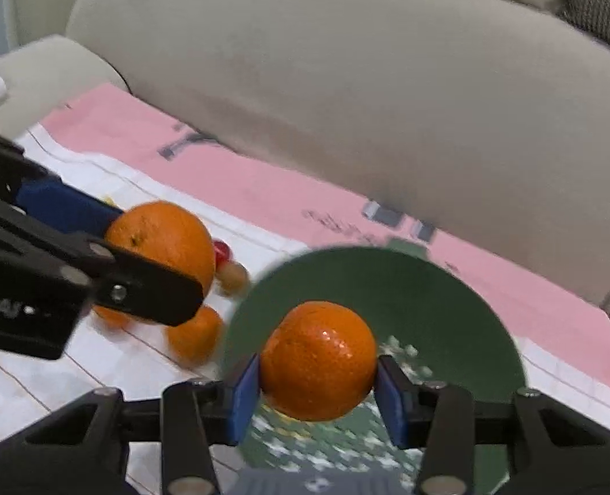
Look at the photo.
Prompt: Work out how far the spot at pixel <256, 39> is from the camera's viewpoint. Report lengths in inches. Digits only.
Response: 20.1

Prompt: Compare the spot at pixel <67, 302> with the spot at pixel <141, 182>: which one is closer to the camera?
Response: spot at pixel <67, 302>

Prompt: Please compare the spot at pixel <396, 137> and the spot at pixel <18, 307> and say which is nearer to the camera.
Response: spot at pixel <18, 307>

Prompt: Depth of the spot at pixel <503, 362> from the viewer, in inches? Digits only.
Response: 10.6

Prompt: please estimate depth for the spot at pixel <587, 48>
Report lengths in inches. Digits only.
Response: 15.0

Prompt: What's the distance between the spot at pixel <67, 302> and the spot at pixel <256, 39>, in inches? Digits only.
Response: 20.3

